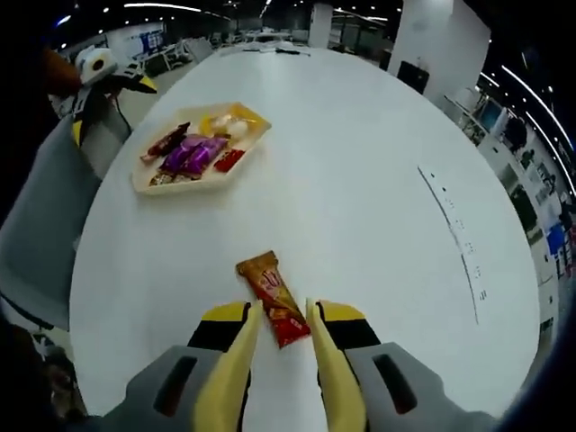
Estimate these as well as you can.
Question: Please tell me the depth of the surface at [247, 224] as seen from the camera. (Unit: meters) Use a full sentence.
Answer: Measured from the camera, the surface at [247, 224] is 0.196m away.

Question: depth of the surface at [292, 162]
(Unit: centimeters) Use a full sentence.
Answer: In camera coordinates, the surface at [292, 162] has a depth of 25.0cm.

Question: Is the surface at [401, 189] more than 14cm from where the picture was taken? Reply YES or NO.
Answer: YES

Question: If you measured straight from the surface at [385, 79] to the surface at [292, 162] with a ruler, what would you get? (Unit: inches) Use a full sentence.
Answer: The surface at [292, 162] lies at a distance from the surface at [385, 79] of about 37.0in.

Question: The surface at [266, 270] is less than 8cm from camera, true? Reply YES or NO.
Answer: NO

